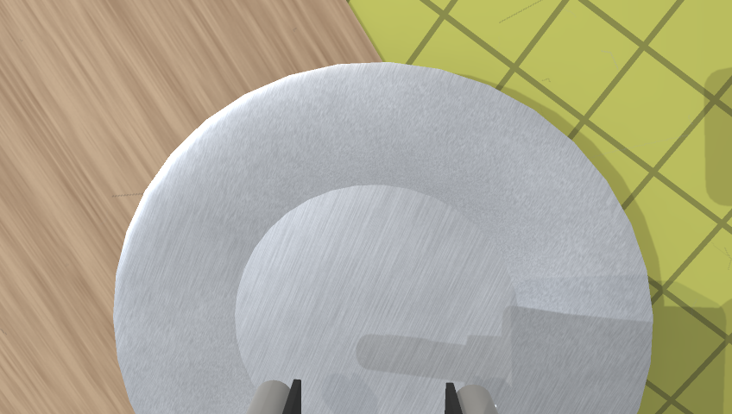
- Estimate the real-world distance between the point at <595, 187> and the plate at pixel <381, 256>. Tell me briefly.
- Around 6.9 cm.
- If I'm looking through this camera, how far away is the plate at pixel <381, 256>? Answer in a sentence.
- The plate at pixel <381, 256> sits about 16.4 cm away.
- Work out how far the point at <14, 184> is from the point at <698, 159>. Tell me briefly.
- 23.2 cm
